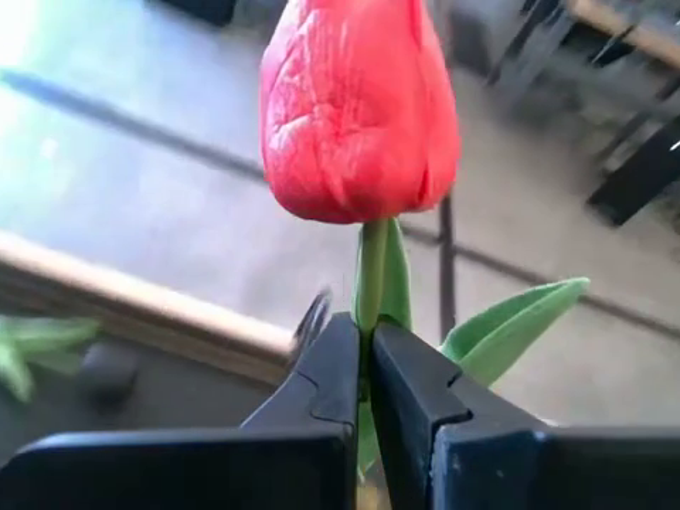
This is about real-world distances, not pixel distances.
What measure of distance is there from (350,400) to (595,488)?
0.035 meters

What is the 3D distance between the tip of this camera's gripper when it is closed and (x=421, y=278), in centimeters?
183.3

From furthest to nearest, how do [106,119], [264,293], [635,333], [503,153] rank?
[503,153], [635,333], [106,119], [264,293]

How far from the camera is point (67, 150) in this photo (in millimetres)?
1660

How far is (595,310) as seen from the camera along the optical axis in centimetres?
220.2

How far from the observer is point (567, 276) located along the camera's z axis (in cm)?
230.4

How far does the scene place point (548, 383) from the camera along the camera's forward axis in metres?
1.783

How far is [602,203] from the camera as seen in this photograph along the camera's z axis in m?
2.841

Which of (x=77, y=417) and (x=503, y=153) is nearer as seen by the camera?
(x=77, y=417)

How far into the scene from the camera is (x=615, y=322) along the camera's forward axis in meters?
2.202

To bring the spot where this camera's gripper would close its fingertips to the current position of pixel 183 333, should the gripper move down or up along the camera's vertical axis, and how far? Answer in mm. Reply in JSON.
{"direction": "down", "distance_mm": 54}

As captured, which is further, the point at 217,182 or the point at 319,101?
the point at 217,182

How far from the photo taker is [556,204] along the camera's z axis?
2.747 meters

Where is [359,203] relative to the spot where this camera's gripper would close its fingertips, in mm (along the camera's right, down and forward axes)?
(-4, -28, -20)

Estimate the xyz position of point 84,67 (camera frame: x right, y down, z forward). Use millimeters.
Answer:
(-1131, -830, 1990)

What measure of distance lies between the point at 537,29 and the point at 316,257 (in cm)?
232.7

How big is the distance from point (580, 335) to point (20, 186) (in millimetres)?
2264

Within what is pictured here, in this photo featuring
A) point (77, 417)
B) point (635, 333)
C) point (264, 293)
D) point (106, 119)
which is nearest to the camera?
point (77, 417)

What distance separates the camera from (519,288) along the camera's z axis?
2103 mm

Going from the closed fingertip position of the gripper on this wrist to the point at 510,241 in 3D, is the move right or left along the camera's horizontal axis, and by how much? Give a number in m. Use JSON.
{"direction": "right", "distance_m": 0.843}

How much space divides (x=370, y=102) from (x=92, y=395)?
37.6 centimetres

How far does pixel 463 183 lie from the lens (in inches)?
99.38

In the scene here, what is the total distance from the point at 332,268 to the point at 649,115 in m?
2.563

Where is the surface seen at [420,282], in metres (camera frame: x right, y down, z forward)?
(0.325, 0.112, 1.888)

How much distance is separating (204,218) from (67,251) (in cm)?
46.8

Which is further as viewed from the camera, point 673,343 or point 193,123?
point 673,343

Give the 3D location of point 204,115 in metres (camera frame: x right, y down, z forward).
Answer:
(-0.619, -0.638, 2.082)
